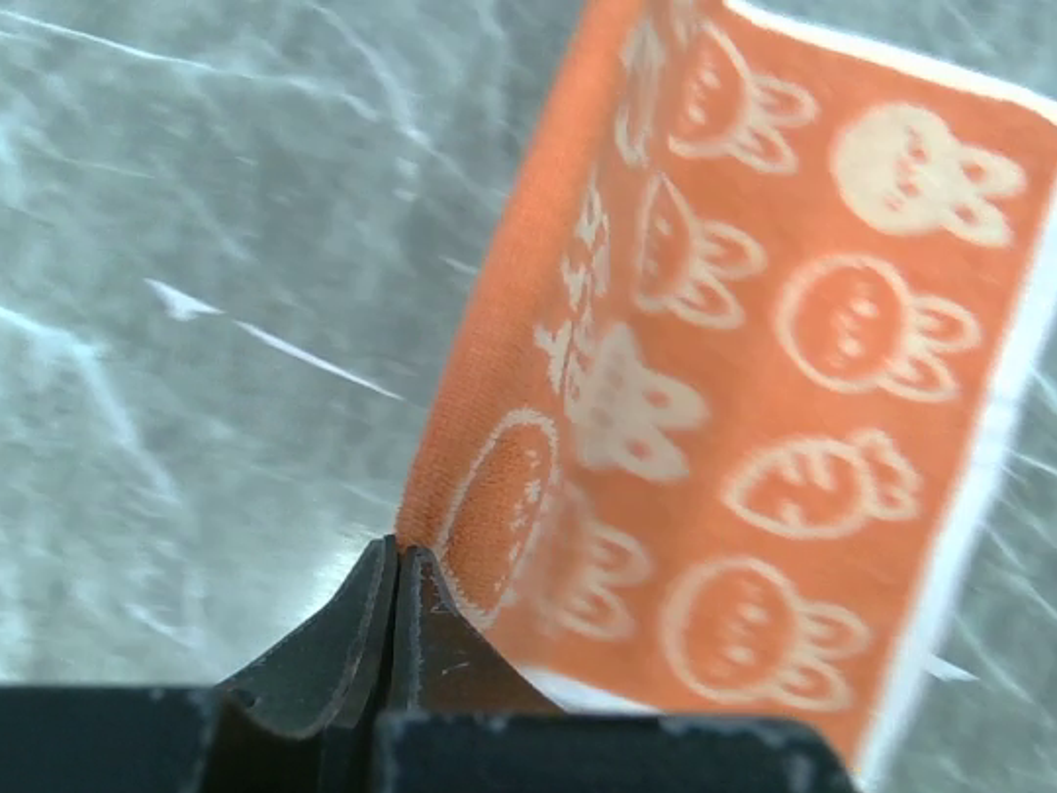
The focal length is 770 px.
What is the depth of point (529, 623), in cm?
26.1
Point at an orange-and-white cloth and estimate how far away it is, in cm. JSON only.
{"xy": [766, 294], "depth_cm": 27.0}
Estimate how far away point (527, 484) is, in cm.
16.8
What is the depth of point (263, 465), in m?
0.27
